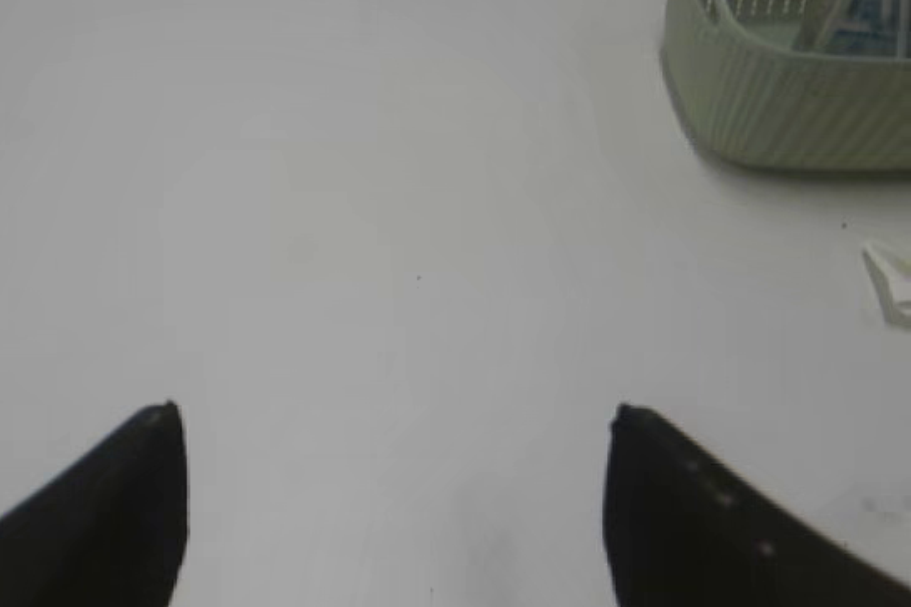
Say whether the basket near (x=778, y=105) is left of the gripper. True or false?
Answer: false
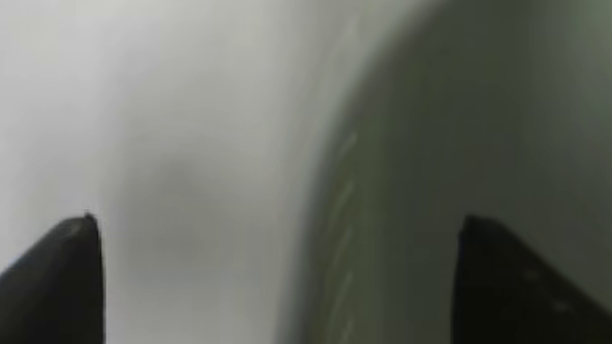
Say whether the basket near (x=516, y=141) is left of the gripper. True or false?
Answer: false
